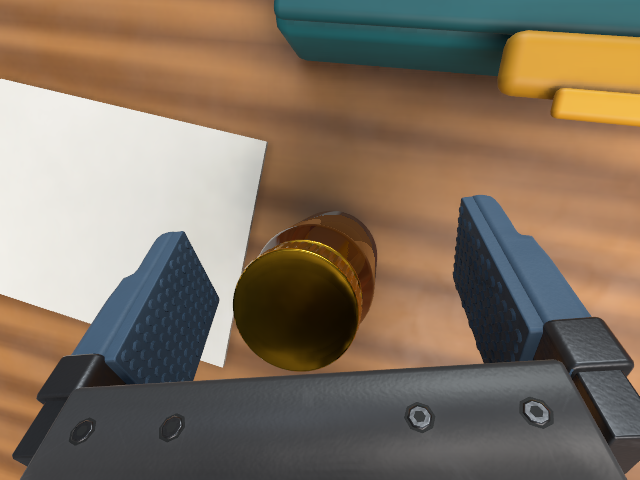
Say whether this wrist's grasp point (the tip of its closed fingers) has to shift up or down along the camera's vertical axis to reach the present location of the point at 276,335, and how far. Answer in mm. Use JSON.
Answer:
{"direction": "down", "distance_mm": 30}

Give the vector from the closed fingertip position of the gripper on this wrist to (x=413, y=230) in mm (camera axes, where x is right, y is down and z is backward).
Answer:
(55, -11, -82)

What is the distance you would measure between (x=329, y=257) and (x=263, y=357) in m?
0.05

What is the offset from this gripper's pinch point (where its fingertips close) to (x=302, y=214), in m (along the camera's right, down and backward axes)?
(-0.013, -0.022, -0.093)

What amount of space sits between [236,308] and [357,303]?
0.148 feet

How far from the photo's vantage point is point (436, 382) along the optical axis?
61mm

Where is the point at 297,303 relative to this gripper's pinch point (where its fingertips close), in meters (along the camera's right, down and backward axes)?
(-0.010, 0.017, 0.005)

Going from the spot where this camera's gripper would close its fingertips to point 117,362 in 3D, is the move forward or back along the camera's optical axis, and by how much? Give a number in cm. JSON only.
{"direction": "back", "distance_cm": 4.4}

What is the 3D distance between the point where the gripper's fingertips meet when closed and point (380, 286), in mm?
102

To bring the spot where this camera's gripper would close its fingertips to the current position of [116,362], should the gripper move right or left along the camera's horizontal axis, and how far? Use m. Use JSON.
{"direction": "left", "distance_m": 0.052}

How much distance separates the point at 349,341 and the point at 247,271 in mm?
44

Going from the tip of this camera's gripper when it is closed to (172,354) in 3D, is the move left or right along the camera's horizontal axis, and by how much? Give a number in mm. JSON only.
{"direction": "left", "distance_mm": 48}

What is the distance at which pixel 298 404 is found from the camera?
6.2 centimetres

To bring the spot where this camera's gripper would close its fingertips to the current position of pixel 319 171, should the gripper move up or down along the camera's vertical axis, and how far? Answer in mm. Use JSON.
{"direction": "up", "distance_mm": 48}

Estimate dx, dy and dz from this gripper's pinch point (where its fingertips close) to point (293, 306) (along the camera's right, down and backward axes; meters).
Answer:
(-0.011, 0.018, 0.005)

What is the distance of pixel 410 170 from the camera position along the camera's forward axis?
0.682 ft

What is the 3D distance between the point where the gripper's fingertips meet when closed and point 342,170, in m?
0.10

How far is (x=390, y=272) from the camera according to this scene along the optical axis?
221 mm

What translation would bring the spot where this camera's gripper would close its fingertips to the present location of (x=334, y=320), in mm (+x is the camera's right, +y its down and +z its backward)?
(4, 23, 7)

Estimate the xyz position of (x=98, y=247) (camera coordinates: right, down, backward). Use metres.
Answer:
(-0.159, 0.005, -0.252)
